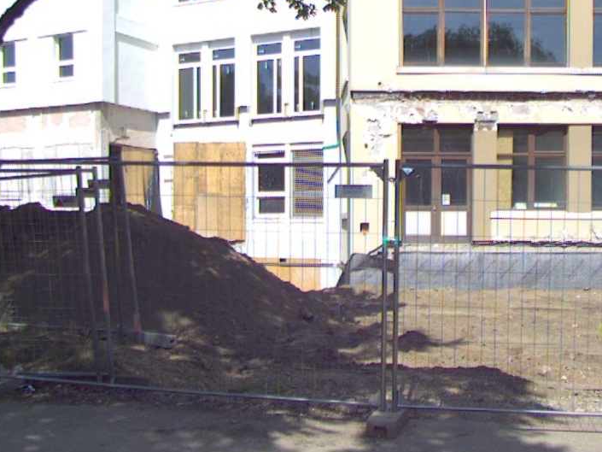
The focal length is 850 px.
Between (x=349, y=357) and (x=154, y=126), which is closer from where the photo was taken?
(x=349, y=357)

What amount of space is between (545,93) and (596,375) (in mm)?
18397

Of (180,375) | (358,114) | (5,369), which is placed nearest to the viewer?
(5,369)

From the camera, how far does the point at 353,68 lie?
25468 millimetres

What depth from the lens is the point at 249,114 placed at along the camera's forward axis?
33.4 meters

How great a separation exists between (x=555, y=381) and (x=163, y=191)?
2832 centimetres

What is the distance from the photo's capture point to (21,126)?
34.6 metres

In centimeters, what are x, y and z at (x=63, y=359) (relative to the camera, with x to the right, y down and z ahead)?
(-224, 121, 802)

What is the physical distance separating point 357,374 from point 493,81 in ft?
60.9

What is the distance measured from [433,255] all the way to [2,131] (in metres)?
19.4

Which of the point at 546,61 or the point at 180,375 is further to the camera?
the point at 546,61

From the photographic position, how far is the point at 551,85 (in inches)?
1003

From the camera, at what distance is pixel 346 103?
2797 centimetres

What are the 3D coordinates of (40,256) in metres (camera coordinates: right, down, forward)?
(-4.03, 0.46, 13.20)

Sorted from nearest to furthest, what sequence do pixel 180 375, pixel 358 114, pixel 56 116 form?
pixel 180 375 < pixel 358 114 < pixel 56 116

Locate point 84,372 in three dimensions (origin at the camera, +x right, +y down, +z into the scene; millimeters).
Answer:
(-1935, 1265, 7611)

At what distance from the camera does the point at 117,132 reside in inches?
1319

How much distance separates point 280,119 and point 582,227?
41.3 ft

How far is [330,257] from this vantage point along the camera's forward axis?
31.8 metres

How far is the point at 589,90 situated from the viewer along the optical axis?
2560 cm

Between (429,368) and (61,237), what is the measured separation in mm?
7274

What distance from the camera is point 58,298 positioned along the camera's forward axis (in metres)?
11.9

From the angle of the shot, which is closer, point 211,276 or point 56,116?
point 211,276
